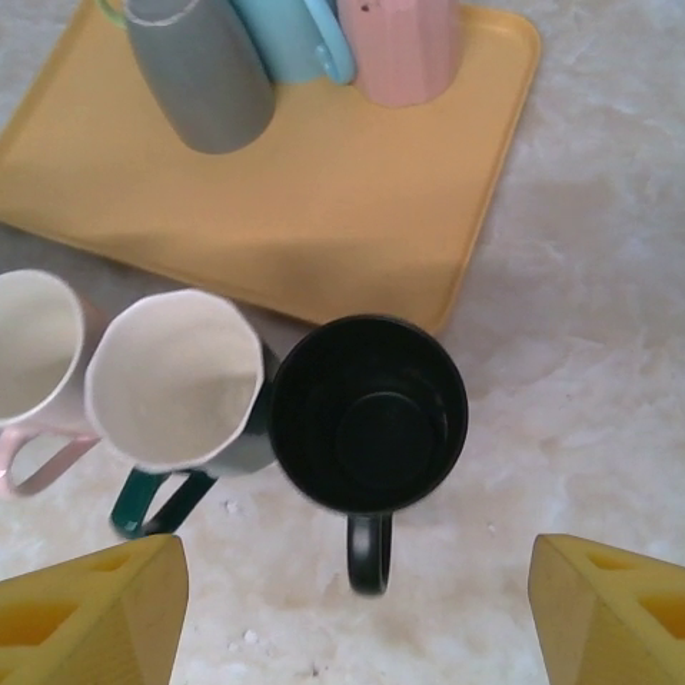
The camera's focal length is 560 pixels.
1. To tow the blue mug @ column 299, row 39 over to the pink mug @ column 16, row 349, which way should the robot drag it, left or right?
Left
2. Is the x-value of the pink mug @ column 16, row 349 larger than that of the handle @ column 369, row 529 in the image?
No
